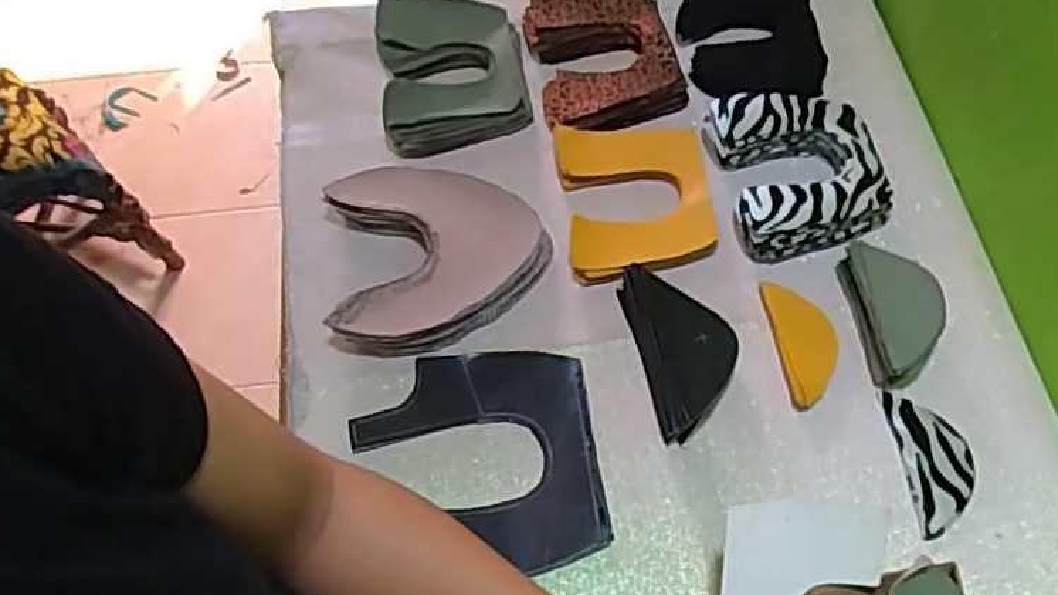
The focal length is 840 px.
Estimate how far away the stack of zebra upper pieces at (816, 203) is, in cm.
73.9
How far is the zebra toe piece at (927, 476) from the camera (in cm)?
63.5
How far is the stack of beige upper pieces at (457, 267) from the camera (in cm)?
70.0
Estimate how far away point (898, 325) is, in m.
0.650
